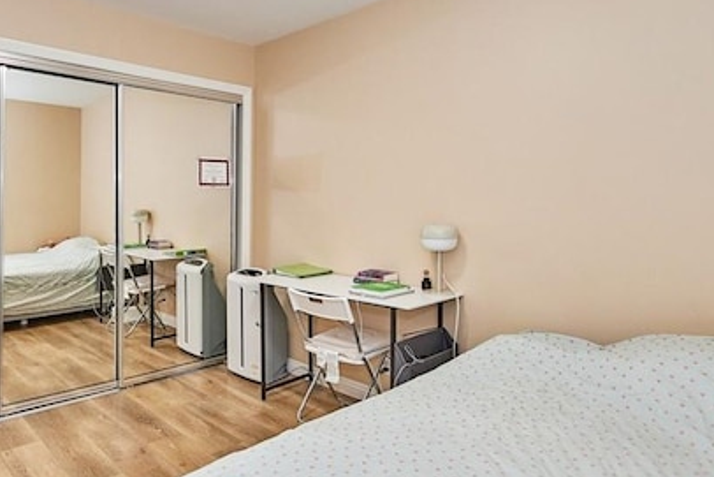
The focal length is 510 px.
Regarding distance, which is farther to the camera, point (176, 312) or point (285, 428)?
point (176, 312)

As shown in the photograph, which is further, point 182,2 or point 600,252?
point 182,2

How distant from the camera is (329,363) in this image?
2.78 meters

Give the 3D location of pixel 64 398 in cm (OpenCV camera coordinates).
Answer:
(-183, 100, 296)

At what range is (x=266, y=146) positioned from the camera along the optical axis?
3.85 meters

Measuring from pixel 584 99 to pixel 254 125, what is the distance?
7.71 ft

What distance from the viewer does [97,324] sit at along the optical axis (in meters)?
3.24

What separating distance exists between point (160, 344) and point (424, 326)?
198cm

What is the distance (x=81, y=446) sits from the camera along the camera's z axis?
2478mm

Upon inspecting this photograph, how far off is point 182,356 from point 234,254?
2.87ft

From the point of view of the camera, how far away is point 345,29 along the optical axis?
10.9ft

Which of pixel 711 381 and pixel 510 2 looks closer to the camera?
pixel 711 381

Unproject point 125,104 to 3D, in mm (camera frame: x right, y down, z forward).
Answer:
(-1525, -880, 3167)

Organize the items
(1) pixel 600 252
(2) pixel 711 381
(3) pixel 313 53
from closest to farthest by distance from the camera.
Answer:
(2) pixel 711 381 < (1) pixel 600 252 < (3) pixel 313 53

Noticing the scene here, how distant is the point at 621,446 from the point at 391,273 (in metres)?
1.60

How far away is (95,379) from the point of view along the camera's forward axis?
319cm

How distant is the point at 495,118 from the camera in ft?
8.93

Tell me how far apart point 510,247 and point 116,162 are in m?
2.42

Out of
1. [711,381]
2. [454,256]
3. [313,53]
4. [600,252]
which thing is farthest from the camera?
[313,53]

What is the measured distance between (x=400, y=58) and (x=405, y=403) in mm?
2056

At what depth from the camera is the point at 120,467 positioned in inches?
91.4

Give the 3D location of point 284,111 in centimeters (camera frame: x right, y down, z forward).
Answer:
(-55, -93, 372)

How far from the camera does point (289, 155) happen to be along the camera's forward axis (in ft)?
12.1
